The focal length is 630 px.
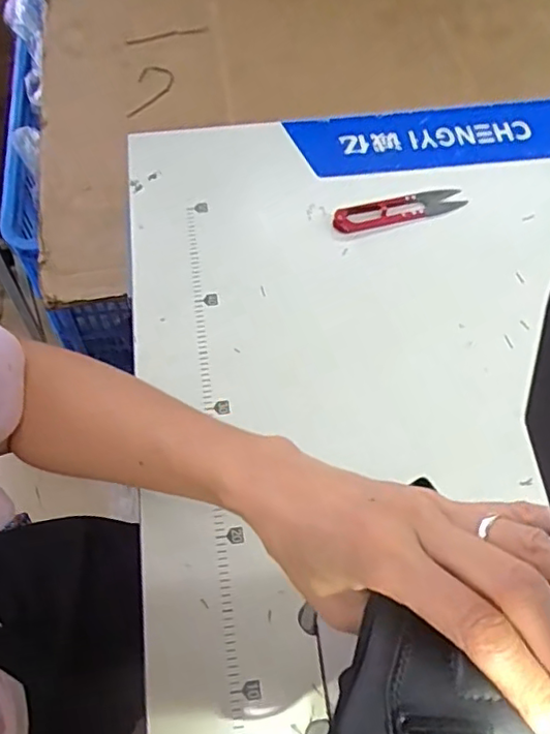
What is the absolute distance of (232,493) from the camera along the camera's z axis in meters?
0.30

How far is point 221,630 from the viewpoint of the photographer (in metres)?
0.39

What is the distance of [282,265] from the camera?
0.54m

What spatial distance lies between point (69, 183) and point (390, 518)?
639 millimetres

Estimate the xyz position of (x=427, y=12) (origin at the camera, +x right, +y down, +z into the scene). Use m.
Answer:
(0.221, -0.515, 1.006)

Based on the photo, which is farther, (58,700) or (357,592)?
(58,700)

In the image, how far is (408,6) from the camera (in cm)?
99.9

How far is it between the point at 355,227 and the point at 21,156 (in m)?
0.50

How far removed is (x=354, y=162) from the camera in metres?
0.62

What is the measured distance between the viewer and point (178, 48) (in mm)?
916

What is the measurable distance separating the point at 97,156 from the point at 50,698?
60.4cm

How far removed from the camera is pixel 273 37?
94.8 cm

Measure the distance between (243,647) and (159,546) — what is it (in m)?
0.09

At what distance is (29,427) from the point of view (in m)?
0.36

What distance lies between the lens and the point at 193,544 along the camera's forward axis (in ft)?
1.38

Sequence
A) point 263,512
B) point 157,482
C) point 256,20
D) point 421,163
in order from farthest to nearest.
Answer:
1. point 256,20
2. point 421,163
3. point 157,482
4. point 263,512

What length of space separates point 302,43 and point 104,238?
1.481 ft

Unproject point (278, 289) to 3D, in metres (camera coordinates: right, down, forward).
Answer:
(0.002, -0.063, 0.531)

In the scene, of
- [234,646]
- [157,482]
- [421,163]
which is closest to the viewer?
[157,482]

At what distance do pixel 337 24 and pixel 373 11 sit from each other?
0.190 ft

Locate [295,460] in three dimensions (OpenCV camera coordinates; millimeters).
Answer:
(10, 47, 308)

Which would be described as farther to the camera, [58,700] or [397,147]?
[397,147]

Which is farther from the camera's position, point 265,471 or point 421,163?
point 421,163
